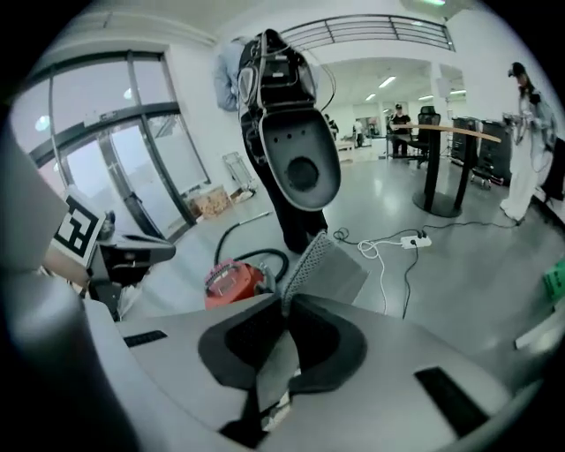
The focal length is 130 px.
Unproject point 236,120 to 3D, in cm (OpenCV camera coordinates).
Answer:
(-147.0, -318.2, 316.0)

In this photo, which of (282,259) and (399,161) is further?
(399,161)

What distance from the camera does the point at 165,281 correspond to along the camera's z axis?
123.9 centimetres

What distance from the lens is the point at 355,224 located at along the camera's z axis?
109.4 cm

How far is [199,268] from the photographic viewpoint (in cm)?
126.5

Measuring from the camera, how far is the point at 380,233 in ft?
3.003

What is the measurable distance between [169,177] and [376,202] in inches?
137.24

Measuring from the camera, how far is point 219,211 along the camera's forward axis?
274.5 centimetres

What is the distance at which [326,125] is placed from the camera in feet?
1.598

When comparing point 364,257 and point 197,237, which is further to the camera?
point 197,237

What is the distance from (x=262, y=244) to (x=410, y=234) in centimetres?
127.7

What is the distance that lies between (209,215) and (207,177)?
42.07 inches

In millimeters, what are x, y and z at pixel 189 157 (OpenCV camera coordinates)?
(-2205, -1621, 2440)

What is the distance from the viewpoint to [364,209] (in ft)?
4.018

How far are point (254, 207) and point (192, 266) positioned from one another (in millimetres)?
1310

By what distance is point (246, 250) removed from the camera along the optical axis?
1.288m

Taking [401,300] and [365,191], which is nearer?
[401,300]
